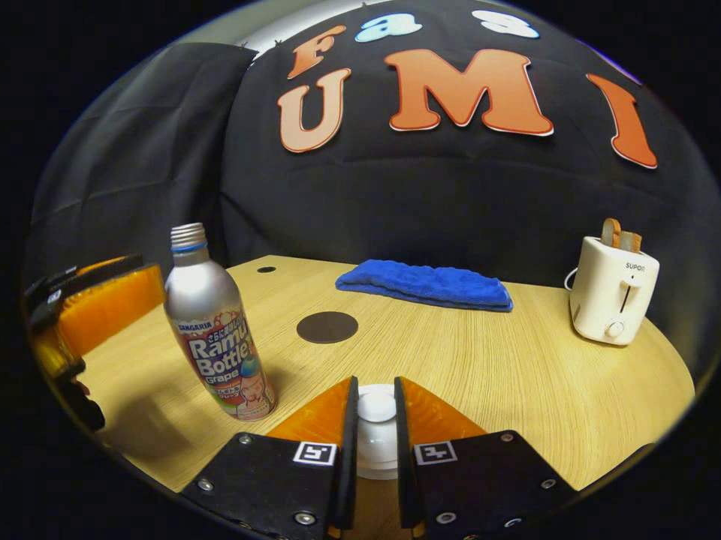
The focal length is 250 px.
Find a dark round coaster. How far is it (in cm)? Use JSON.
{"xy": [326, 327], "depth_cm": 34.6}
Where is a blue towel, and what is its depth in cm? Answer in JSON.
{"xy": [466, 293], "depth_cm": 38.9}
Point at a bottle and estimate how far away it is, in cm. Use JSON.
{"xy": [202, 304], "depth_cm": 12.9}
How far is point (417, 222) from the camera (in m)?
0.507
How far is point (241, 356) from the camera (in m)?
0.161
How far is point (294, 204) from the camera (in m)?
0.622
